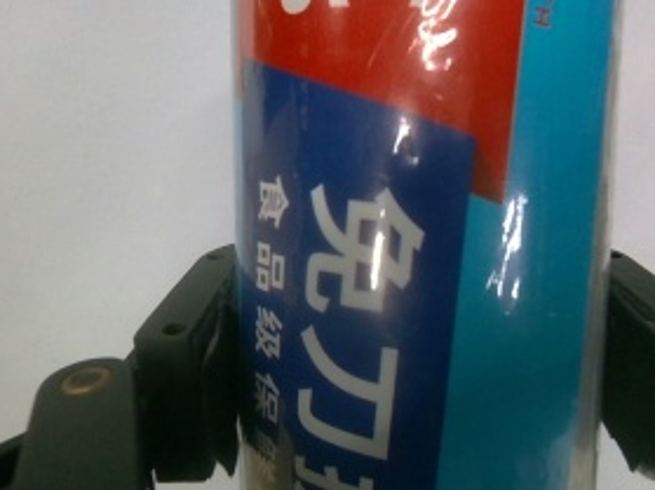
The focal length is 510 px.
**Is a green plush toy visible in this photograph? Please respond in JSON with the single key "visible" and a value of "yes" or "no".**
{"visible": "no"}

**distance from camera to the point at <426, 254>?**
5.9 cm

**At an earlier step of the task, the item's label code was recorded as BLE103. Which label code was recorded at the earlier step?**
The code was BLE103.

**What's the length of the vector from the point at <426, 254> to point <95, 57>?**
21.6 cm

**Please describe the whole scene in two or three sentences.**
A glossy, cylindrical-looking package stands upright in the centre, with red, dark blue and light blue areas and white Chinese characters on its label. Dark gripper fingers are visible on both sides of it. The background is a plain, pale surface.

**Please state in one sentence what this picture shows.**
The picture shows a close view of a glossy, rounded package in blue and red with white Chinese lettering, positioned between dark gripper fingers against a pale background.

